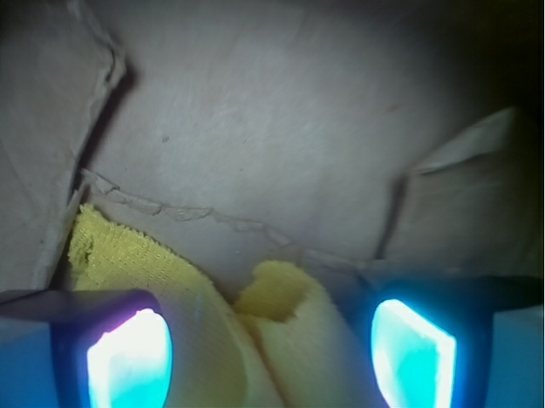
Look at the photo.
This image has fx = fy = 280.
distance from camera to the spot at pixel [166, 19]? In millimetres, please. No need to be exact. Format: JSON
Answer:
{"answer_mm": 93}
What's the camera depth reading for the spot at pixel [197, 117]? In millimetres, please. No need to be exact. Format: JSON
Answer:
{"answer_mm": 97}
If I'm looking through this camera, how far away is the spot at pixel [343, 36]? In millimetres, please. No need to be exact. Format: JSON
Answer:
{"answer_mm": 92}
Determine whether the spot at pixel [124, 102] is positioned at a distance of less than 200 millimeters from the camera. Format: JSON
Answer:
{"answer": true}
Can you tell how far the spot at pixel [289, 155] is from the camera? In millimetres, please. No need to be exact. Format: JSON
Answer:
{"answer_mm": 96}
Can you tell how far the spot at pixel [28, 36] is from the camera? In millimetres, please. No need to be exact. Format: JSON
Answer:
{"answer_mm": 93}
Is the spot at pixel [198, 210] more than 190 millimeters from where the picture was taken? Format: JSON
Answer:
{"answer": false}
